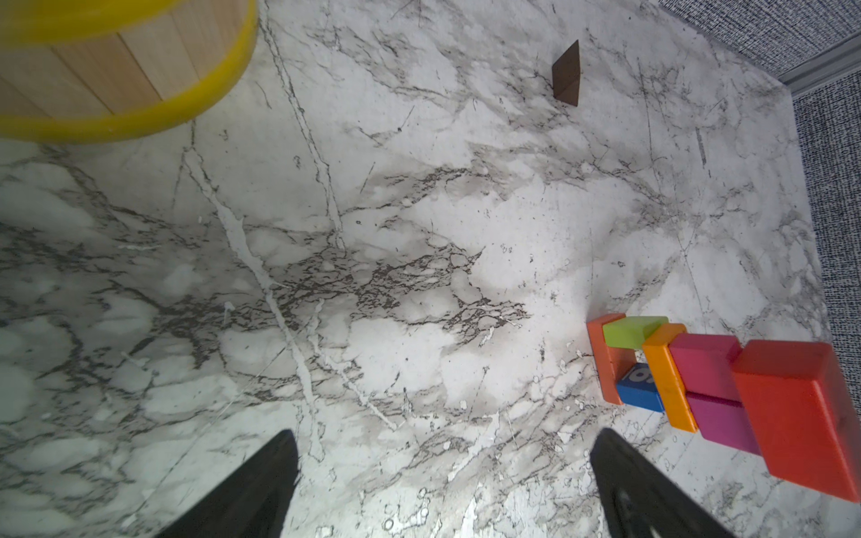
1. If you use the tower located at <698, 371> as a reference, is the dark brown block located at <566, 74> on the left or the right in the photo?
Left.
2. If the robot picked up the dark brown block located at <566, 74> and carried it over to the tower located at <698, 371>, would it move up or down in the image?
Down.
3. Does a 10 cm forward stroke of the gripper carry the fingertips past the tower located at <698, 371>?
Yes.
